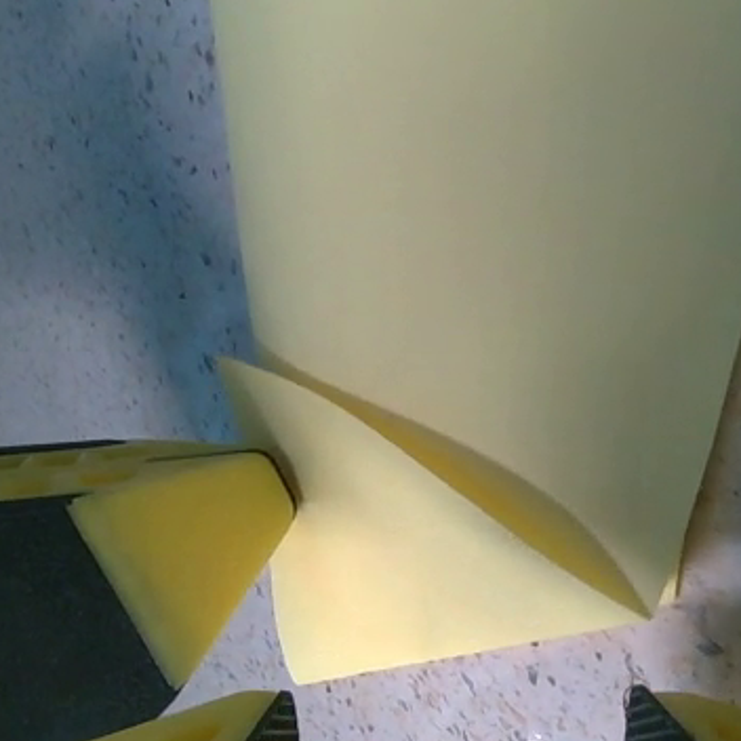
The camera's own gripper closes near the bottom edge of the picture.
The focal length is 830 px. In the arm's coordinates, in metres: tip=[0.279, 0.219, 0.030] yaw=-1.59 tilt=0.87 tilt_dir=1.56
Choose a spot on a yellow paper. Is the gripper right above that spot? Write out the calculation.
Yellow paper: at (512, 129)
Going straight down, the gripper lands at: (600, 641)
Gap right in the picture ≈ -0.017 m
Gap up in the picture ≈ 0.062 m
Picture right, in the arm's axes = (cos(yaw), sin(yaw)) = (cos(-1.59), sin(-1.59)) = (-0.019, -1.000)
Picture up, in the arm's axes = (-sin(yaw), cos(yaw)) = (1.000, -0.019)
Move = gap right × picture right + gap up × picture up = -0.017 × (-0.019, -1.000) + 0.062 × (1.000, -0.019) = (0.062, 0.016) m
New position = tip + move = (0.279, 0.219) + (0.062, 0.016) = (0.341, 0.235) m
Distance to move = √(0.062² + 0.016²) = 0.064 m
Lined up (within 0.02 m)? 0.064 ≥ 0.02, so no
